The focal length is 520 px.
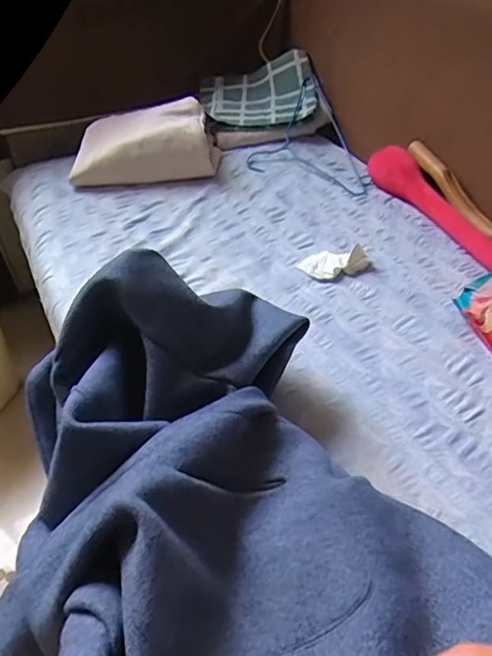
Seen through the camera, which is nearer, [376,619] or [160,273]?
[376,619]

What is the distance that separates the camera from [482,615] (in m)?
0.374

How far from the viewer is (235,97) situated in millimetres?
1255

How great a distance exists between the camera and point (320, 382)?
0.661 metres

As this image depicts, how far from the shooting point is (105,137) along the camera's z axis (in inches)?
42.12

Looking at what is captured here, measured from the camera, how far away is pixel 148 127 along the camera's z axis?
1.068 meters

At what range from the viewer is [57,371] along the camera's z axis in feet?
2.012

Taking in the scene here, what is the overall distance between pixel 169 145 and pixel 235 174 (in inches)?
5.87

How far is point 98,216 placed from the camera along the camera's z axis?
1007 mm

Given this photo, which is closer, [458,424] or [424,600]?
[424,600]

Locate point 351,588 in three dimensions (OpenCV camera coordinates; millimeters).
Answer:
(77, 189, 381)

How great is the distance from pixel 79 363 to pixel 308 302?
349 mm

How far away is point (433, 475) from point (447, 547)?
124 millimetres

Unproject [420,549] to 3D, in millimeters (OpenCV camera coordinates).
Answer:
(146, 185, 437)

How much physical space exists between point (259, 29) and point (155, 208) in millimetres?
533

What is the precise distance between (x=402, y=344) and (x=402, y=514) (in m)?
0.289

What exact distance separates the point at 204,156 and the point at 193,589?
86.5 cm

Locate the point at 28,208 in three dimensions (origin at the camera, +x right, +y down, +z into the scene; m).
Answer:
(-0.439, -0.242, 1.054)

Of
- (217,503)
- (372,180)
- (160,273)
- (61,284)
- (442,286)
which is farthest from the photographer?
(372,180)

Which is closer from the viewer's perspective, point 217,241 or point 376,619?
point 376,619

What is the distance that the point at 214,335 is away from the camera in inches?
21.86

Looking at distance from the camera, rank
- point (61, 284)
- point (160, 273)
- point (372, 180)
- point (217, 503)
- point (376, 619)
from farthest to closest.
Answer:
1. point (372, 180)
2. point (61, 284)
3. point (160, 273)
4. point (217, 503)
5. point (376, 619)

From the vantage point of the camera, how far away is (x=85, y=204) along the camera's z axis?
1.032 m
